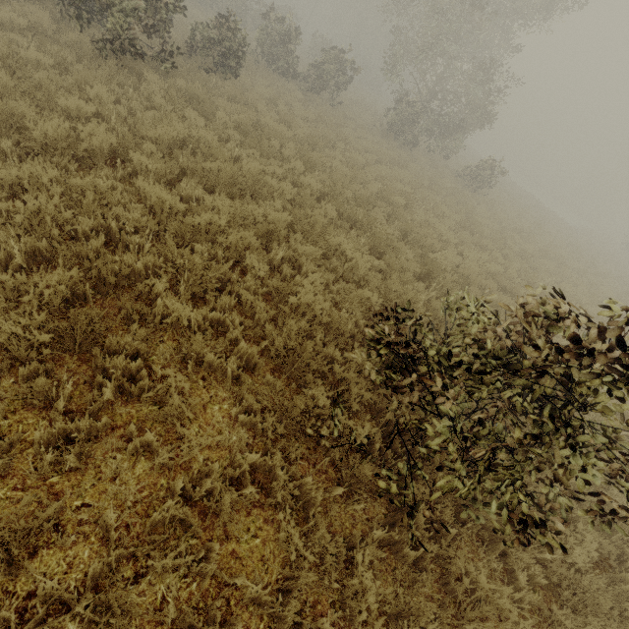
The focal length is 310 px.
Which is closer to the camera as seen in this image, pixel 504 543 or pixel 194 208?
pixel 504 543

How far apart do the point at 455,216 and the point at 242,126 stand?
351 inches

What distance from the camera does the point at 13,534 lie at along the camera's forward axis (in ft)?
6.86

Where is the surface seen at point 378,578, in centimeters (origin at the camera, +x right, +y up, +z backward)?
(60, -245, -292)

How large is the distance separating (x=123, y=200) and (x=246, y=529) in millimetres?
4986

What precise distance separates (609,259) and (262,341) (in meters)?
31.2

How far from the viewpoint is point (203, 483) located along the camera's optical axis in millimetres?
2883

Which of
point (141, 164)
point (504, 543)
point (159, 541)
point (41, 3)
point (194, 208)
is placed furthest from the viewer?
point (41, 3)

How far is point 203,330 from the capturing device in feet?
13.8

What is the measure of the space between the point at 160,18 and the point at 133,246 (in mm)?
9814

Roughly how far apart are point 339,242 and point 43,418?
5.45 metres

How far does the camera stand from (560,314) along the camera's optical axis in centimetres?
249

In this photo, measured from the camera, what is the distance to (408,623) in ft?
9.02

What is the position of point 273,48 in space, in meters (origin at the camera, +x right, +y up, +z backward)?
(-2.31, 15.03, -17.78)

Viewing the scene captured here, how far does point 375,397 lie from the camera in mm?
4402

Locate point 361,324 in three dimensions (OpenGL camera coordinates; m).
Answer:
(0.82, -0.18, -5.51)

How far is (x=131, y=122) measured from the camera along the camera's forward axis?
23.5ft

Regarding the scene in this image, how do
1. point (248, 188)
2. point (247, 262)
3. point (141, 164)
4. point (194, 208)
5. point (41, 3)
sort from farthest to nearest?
point (41, 3)
point (248, 188)
point (141, 164)
point (194, 208)
point (247, 262)

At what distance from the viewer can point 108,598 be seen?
204cm

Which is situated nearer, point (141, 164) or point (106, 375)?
point (106, 375)

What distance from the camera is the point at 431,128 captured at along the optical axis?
65.8 ft

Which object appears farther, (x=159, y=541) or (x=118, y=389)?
(x=118, y=389)
